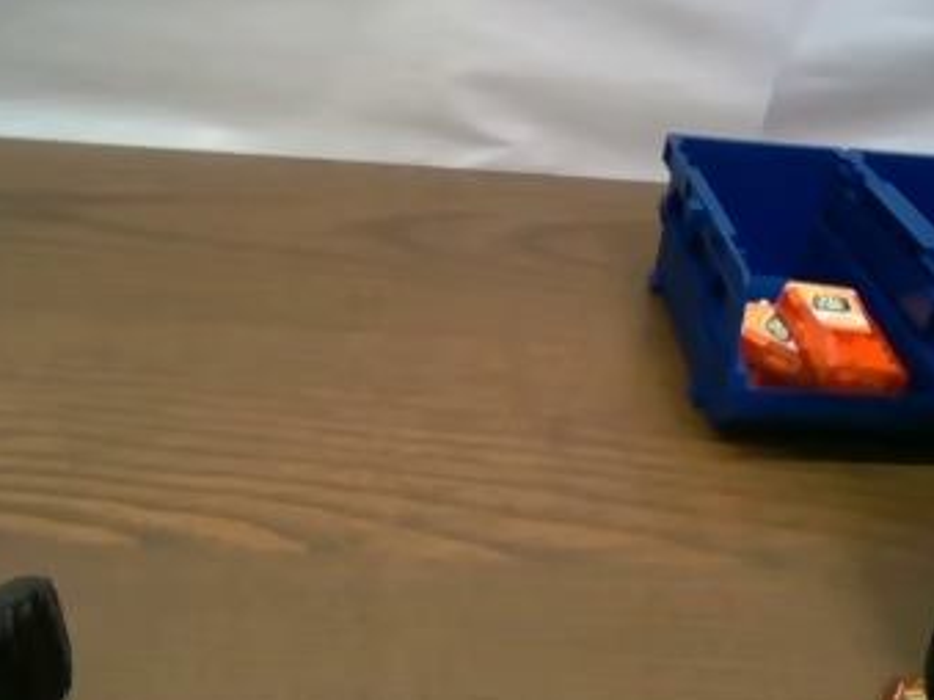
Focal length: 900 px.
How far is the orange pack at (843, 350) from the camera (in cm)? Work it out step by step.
Real span ≈ 5.2 cm
Endpoints: (811, 286), (863, 389)
Apparent span = √((863 - 811)² + (389 - 286)²) = 115 px
Depth = focal length × real span / apparent span = 900 × 5.2 / 115 = 40.7 cm
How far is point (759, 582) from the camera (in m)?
0.32
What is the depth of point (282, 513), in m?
0.33
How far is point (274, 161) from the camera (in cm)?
59.6
